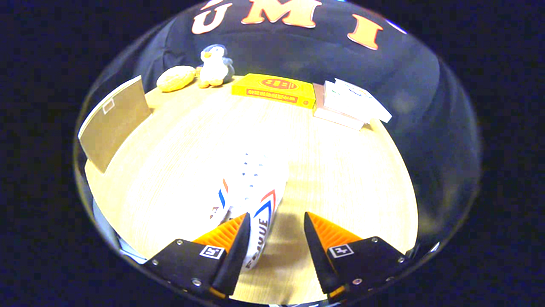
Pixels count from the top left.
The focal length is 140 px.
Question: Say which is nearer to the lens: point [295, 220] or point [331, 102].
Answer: point [295, 220]

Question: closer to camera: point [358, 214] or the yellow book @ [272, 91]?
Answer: point [358, 214]

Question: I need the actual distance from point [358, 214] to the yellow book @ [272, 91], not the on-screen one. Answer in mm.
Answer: 412 millimetres

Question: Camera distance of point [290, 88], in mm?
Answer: 393 millimetres

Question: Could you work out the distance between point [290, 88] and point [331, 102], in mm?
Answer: 143 millimetres

